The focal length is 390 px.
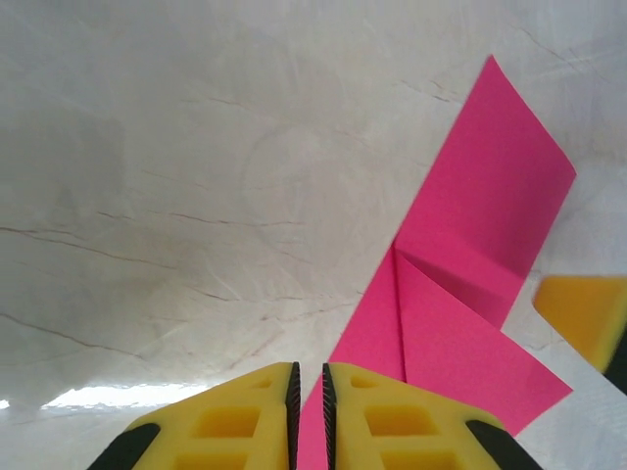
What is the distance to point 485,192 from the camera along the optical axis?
0.590 ft

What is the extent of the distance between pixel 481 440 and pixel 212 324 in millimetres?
83

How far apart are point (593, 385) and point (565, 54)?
0.244 meters

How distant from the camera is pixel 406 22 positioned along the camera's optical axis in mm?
139

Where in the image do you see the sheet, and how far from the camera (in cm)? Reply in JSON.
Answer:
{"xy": [470, 245], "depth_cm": 18.1}

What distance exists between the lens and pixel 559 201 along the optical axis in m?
0.219

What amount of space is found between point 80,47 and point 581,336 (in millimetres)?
182

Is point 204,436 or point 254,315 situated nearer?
point 204,436

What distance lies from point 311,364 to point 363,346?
25 millimetres

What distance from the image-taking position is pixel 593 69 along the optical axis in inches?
8.41

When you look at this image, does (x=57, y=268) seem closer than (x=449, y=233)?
Yes

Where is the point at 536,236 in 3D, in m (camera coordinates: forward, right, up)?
(0.211, 0.127, 0.000)

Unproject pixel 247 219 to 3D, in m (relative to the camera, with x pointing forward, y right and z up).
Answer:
(0.119, -0.019, 0.005)

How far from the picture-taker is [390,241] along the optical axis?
0.501ft

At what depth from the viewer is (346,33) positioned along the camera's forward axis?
0.127m

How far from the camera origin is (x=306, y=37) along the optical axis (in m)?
0.119

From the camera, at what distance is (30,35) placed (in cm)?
8.4

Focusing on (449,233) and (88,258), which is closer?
(88,258)
